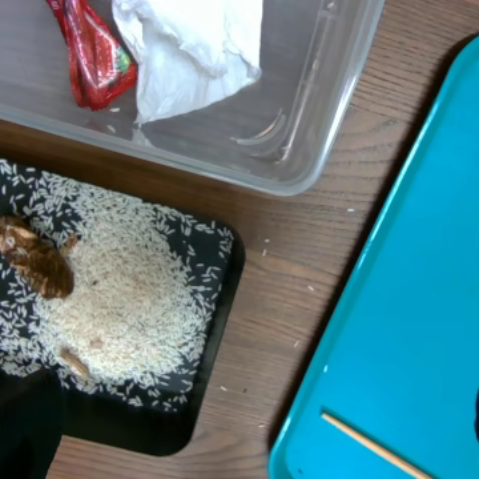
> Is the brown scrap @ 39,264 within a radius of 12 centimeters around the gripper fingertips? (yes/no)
No
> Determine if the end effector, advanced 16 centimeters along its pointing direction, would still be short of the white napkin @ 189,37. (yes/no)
Yes
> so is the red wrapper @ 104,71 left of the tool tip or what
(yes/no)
Yes
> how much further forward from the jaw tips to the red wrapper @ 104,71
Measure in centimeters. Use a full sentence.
In the pointing direction, the distance still to close between the jaws and the red wrapper @ 104,71 is 22.5 centimeters.
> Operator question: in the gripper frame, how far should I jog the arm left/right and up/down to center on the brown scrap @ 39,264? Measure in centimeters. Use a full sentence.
In the gripper's frame, pointing the fingers straight at the brown scrap @ 39,264 calls for a shift of 16.5 centimeters to the left and 7.6 centimeters down.
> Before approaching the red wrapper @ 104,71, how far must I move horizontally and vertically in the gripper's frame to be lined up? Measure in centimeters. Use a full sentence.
To center the red wrapper @ 104,71 on the tool axis, the gripper moves 10.8 centimeters to the left and 4.8 centimeters up.
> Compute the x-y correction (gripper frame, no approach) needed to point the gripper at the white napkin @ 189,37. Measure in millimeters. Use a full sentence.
To center the white napkin @ 189,37 on the tool axis, the gripper moves 51 millimeters to the left and 68 millimeters up.
